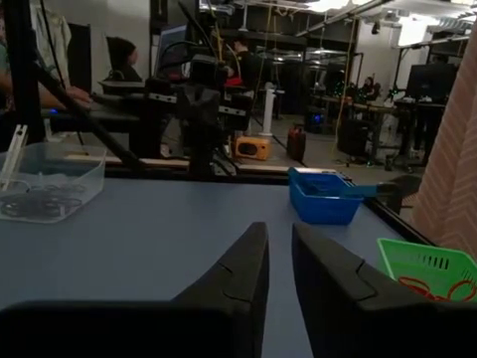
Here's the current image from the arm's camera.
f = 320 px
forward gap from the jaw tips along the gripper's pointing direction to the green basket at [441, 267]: 25.1 centimeters.
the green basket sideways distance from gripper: Right by 23.4 centimeters.
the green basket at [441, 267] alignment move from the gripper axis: Right by 23.4 centimeters, down by 19.3 centimeters.
